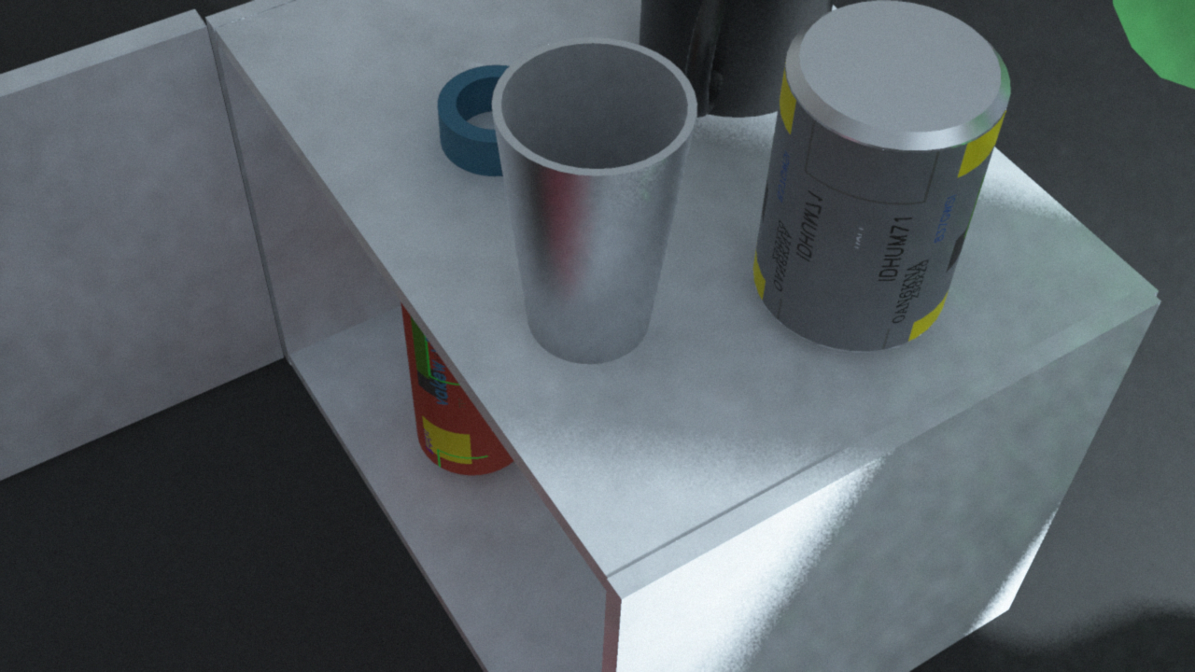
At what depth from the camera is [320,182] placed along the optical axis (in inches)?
23.49

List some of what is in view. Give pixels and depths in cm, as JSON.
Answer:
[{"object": "mug", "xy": [738, 50], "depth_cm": 59.3}]

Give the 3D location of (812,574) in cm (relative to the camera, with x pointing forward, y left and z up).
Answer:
(55.4, -8.2, -9.1)

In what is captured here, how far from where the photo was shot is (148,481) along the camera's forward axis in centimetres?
78.6

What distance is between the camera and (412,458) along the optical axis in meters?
0.79

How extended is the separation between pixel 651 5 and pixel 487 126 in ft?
0.28

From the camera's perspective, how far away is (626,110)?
502mm

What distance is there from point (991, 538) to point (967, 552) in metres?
0.01

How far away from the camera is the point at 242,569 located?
2.471 feet

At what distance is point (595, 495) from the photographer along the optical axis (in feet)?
1.64

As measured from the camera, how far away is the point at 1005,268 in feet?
1.87

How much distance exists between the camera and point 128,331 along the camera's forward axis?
0.76 metres

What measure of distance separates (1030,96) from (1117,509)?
335 millimetres

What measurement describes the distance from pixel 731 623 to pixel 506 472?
0.865 ft

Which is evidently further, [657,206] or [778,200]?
[778,200]

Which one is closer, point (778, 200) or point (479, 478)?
point (778, 200)

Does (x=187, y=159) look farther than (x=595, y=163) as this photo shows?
Yes

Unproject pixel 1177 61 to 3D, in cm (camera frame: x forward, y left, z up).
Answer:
(58.5, -23.4, 11.1)
